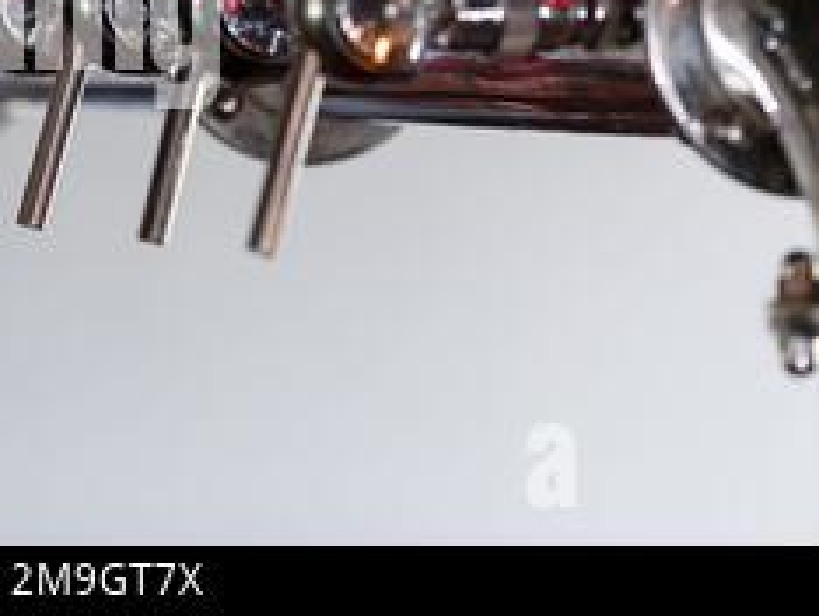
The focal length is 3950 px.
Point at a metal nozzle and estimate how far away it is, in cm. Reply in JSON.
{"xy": [288, 152], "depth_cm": 142.1}
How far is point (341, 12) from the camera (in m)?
1.386
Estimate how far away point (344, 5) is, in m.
1.385
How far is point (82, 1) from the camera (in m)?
1.511
